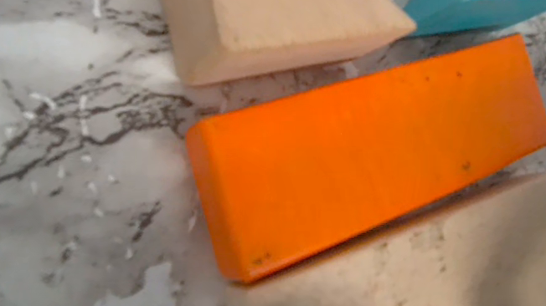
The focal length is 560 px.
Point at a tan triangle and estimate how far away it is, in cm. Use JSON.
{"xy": [269, 2], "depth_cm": 9.6}
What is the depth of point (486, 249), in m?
0.13
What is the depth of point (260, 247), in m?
0.10
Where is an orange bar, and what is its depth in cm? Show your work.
Position in the image: (325, 162)
Endpoints: (349, 80), (392, 219)
Size in the image = √((392 − 349)² + (219 − 80)²) = 145 px
True size ≈ 2.8 cm
Depth = focal length × true size ÷ size in the image = 560 × 2.8 ÷ 145 = 10.8 cm
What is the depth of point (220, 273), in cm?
11.2
